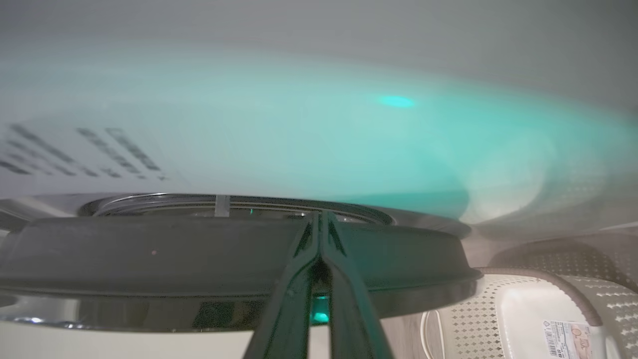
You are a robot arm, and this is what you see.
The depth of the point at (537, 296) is 0.409 m.
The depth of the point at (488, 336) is 0.474 m.
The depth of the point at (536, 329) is 0.407 m.
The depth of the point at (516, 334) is 0.445 m.
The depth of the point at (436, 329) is 0.490 m.
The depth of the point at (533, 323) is 0.414 m.
